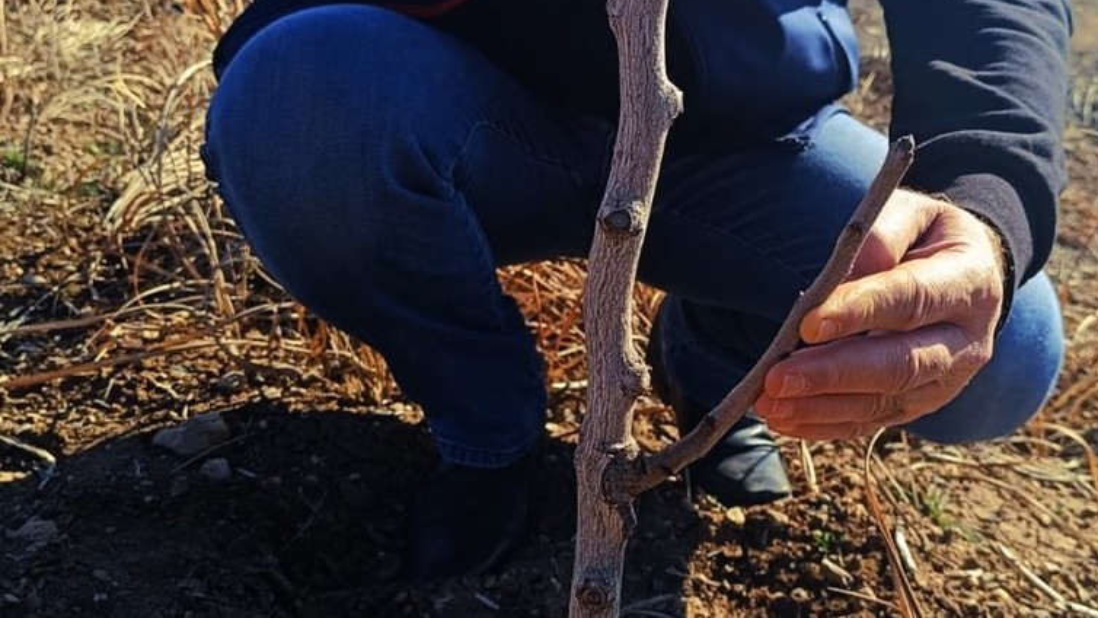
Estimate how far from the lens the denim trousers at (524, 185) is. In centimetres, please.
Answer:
Somewhere near 121.0cm.
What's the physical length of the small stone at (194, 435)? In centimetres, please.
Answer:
It measures roughly 4.9cm.
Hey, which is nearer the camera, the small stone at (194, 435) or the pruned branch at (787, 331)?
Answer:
That's the pruned branch.
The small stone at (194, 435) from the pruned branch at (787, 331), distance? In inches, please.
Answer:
21.0in or so.
